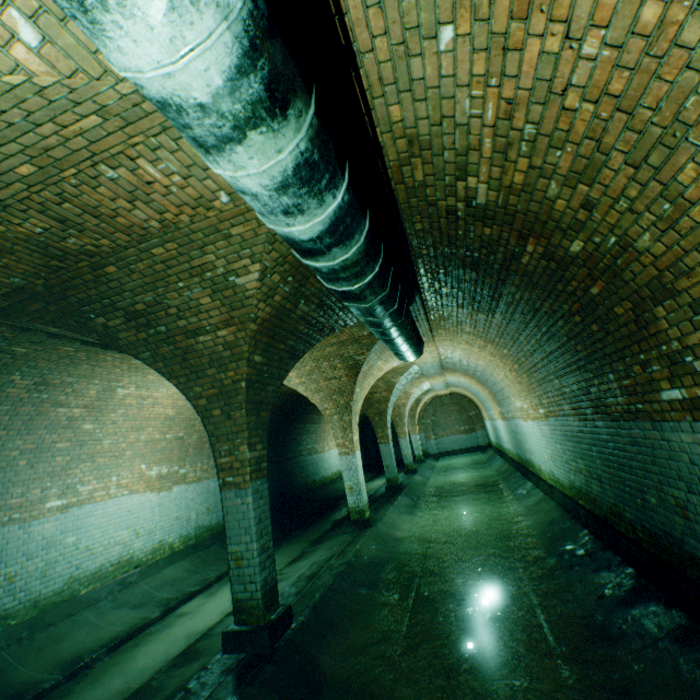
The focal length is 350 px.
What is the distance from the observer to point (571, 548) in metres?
5.78

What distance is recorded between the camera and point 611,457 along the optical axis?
15.2 ft

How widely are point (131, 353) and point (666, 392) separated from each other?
5.90 m

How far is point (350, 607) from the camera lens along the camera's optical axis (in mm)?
5227

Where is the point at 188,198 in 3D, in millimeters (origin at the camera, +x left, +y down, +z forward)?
(1384, -1299, 3002)

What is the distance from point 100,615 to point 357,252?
8.60 meters

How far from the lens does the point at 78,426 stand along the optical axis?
23.5 ft

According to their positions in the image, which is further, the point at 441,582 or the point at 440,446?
the point at 440,446

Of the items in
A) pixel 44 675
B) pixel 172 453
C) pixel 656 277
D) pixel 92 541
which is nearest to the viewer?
pixel 656 277

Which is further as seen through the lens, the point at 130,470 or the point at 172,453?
the point at 172,453

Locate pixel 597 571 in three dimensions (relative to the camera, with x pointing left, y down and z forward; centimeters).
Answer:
(-341, 305, 482)

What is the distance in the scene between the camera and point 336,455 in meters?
22.2

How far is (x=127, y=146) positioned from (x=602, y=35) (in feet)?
9.35

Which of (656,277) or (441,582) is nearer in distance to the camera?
(656,277)

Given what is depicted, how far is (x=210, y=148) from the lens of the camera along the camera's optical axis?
148cm

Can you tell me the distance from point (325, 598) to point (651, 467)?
4615 millimetres

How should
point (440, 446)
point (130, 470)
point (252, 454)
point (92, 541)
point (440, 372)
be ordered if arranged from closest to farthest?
point (252, 454)
point (92, 541)
point (130, 470)
point (440, 372)
point (440, 446)

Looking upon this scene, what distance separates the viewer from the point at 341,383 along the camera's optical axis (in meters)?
9.14

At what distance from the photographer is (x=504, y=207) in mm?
3234

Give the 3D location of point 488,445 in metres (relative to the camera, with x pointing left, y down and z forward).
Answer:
(-10.35, 7.16, 26.17)

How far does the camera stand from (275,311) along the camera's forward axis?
4.54m

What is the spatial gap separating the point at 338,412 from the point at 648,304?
7.44 m

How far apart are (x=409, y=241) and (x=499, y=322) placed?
2948 millimetres
